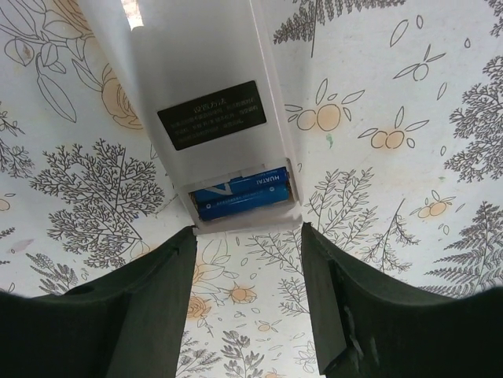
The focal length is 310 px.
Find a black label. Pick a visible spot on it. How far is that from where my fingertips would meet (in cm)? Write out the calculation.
Where the fingertips would meet: pixel (248, 232), depth ≈ 14.9 cm
Black label: pixel (229, 110), depth ≈ 11.2 cm
Ahead = object depth − fingertip depth = 11.2 − 14.9 = -3.7 cm
Right of the fingertips ≈ -0.7 cm
Down from the fingertips ≈ -4.9 cm
Distance = √(ahead² + right² + down²) = √((-3.7)² + (-0.7)² + (-4.9)²) = 6.2 cm
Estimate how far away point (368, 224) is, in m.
0.180
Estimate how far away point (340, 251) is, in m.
0.108
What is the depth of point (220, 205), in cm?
14.3
